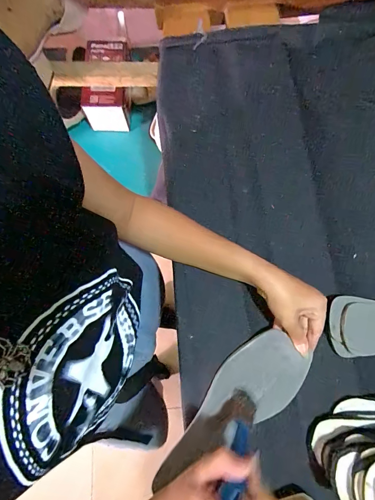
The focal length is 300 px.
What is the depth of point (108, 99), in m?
0.663
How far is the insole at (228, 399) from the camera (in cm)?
36.6
